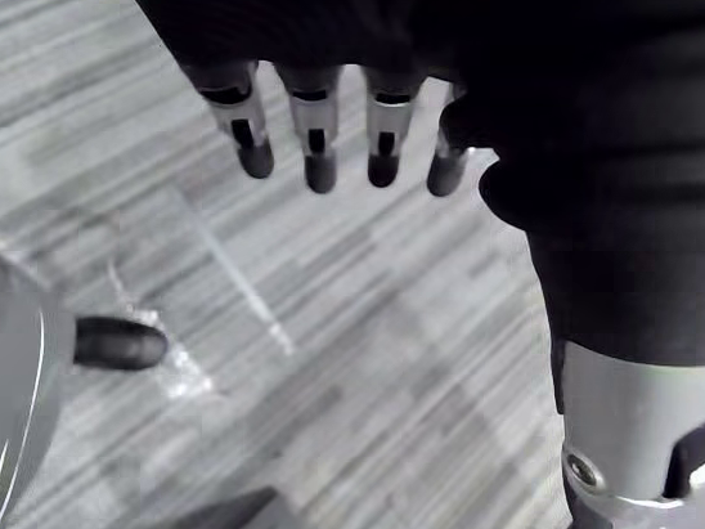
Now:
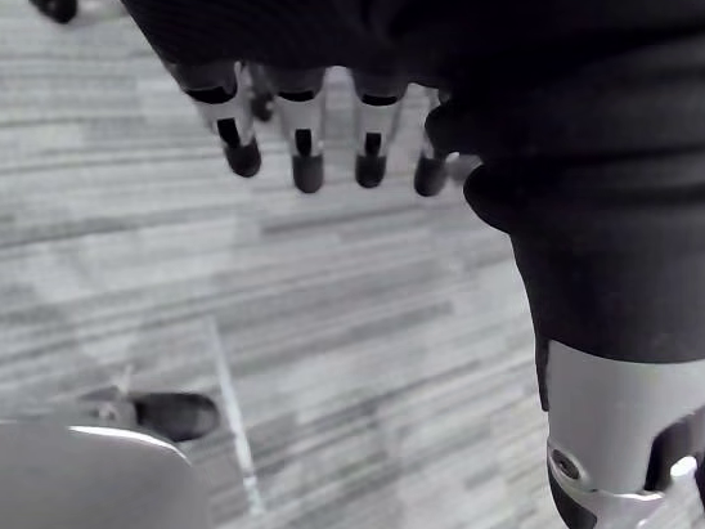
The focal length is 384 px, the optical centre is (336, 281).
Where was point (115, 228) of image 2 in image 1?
[16, 108]
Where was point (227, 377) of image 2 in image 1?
[213, 242]
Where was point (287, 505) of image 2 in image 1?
[312, 340]
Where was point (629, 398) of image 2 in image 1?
on the gripper
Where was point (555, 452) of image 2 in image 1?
on the gripper
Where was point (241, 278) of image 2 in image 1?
[187, 133]
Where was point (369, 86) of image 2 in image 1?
on the gripper
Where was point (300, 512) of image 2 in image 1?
[326, 343]
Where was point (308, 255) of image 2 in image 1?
hidden
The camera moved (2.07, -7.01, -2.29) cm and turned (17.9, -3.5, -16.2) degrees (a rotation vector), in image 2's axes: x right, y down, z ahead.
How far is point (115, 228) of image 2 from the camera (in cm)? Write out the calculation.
Same point in image 1: (16, 108)
Lens distortion: small
Corrected for the turn = (16, 108) rotated by (-17.9, 3.5, 16.2) degrees = (121, 176)
Parallax in y = 176 - 228 = -52 px
Pixels from centre = 176 - 281 = -105 px
Depth = (focal length * move down - pixels from centre * move ahead) / parallax = (384 * (-7.01) - (-105) * (-2.29)) / (-52) = (-2691.84 - 240.45) / (-52) = -2932.29 / (-52) = 56.4 cm
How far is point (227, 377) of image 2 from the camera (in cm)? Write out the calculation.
Same point in image 1: (213, 242)
Lens distortion: small
Corrected for the turn = (213, 242) rotated by (-17.9, 3.5, 16.2) degrees = (236, 332)
Parallax in y = 332 - 377 = -45 px
Pixels from centre = 332 - 281 = 51 px
Depth = (focal length * move down - pixels from centre * move ahead) / parallax = (384 * (-7.01) - 51 * (-2.29)) / (-45) = (-2691.84 - (-116.79)) / (-45) = -2575.05 / (-45) = 57.2 cm
